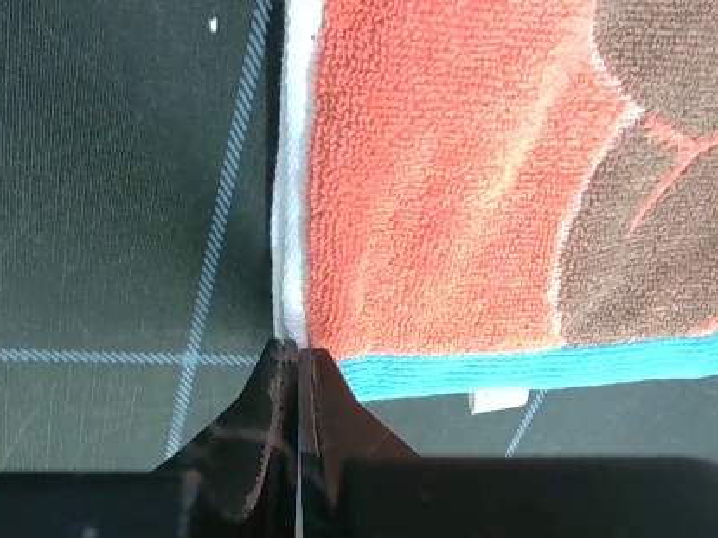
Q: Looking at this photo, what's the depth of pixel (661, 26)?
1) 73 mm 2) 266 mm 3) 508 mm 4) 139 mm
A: 4
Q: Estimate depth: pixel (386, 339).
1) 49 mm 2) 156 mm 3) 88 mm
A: 2
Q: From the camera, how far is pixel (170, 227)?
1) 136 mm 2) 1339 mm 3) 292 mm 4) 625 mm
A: 1
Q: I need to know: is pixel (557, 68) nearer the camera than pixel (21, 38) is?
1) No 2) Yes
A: 1
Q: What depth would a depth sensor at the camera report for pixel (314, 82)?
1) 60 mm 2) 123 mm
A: 2
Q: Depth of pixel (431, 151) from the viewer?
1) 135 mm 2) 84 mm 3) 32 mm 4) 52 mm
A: 1
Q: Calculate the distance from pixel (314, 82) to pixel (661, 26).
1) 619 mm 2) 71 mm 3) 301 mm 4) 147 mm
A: 2
